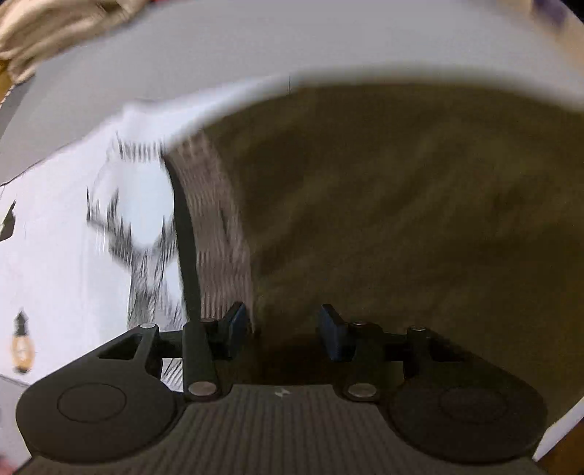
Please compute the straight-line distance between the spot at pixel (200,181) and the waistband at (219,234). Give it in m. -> roughly 0.056 metres
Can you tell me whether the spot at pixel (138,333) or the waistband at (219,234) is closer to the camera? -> The spot at pixel (138,333), it seems.
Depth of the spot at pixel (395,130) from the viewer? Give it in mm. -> I'd say 226 millimetres.
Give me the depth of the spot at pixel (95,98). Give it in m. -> I'd say 0.313 metres.
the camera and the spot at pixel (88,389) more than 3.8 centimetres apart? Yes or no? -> yes
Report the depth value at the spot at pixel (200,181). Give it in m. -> Roughly 0.235 metres.
